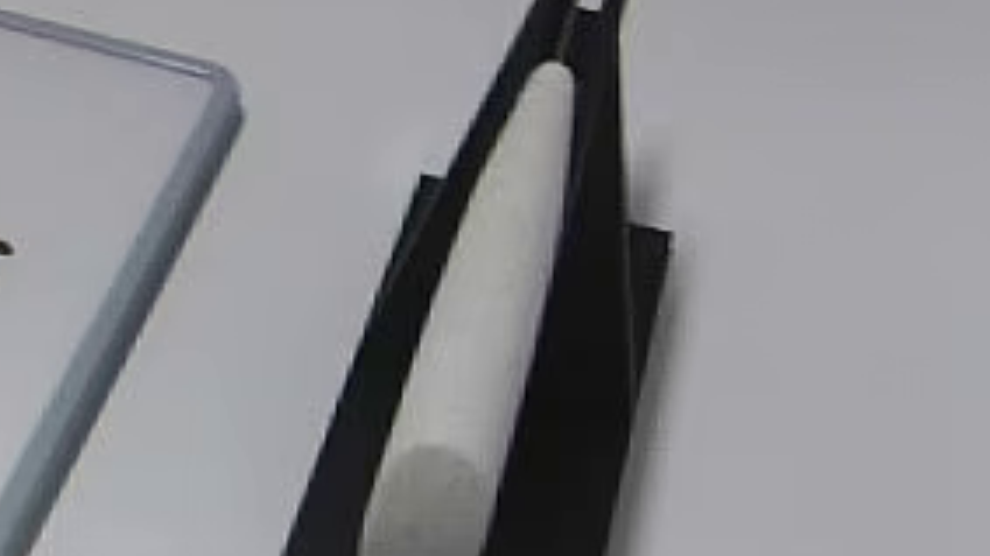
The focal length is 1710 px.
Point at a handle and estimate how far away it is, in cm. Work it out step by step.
Position in the image: (439, 477)
Edges: (425, 332), (528, 365)
Size in the image = sqrt((528 - 425)**2 + (365 - 332)**2) = 108 px
Physical size ~ 1.8 cm
Depth = focal length * physical size / size in the image = 1710 * 1.8 / 108 = 28.5 cm
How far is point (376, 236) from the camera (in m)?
0.499
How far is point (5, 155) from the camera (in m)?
0.501
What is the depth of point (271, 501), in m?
0.438
